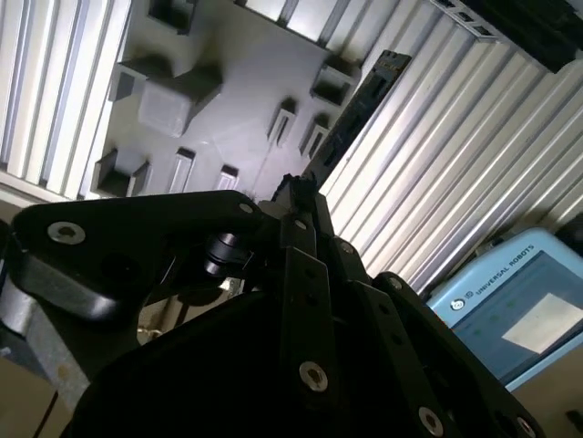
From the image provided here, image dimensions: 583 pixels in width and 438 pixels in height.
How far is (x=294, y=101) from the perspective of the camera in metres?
0.341

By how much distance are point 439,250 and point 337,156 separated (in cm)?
32.7

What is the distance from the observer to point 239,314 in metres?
0.079

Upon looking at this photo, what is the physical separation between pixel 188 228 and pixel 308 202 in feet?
0.215

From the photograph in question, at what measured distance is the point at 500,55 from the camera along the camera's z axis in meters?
0.329

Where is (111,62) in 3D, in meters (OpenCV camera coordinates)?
(-0.165, -0.144, 0.329)

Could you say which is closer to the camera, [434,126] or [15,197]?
[434,126]

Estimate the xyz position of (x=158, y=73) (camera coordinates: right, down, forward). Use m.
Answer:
(-0.116, -0.127, 0.315)

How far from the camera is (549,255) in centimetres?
39.0

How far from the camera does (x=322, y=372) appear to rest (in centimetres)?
6.5

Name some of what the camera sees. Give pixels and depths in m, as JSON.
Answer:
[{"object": "plate", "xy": [236, 82], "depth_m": 0.333}, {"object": "ram", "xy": [359, 104], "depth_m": 0.149}, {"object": "blue-edged pendant", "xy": [510, 310], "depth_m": 0.428}]

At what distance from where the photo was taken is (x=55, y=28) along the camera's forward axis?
315 mm

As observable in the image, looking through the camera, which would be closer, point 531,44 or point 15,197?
point 531,44

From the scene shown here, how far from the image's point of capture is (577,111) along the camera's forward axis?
14.02 inches

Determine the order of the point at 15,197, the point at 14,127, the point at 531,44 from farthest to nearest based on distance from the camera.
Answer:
the point at 15,197
the point at 14,127
the point at 531,44

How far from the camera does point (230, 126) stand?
351 mm

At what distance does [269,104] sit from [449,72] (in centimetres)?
17.2
